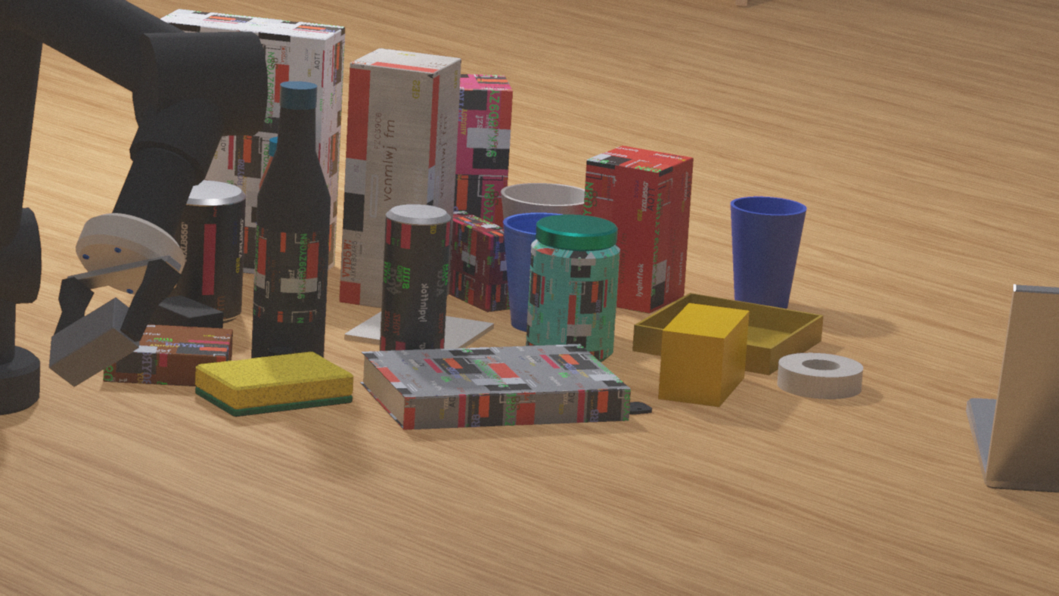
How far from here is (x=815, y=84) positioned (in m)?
4.42

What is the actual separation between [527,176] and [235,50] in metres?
1.12

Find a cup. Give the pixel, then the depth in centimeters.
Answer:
(765,248), 344.4 centimeters

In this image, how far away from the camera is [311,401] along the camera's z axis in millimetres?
3110

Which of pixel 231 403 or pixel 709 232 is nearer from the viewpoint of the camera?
pixel 231 403

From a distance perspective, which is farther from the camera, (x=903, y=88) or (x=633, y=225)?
(x=903, y=88)

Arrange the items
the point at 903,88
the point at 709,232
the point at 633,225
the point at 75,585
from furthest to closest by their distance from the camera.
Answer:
1. the point at 903,88
2. the point at 709,232
3. the point at 633,225
4. the point at 75,585

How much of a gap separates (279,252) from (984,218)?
0.93 metres

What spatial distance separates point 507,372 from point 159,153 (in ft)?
1.55

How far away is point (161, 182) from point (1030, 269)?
1.16m

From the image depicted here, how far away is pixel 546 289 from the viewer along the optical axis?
10.673 feet

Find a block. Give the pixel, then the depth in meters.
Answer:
(703, 355), 3.170 meters

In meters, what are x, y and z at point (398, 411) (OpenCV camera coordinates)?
(-0.103, 0.089, 3.089)

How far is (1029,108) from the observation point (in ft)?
14.29

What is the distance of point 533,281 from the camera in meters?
3.27

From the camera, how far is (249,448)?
3.00m

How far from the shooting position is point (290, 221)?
3.18 meters

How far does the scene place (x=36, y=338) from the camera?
10.690ft

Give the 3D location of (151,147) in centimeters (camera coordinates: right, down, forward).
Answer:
(-26.7, -10.6, 278.0)
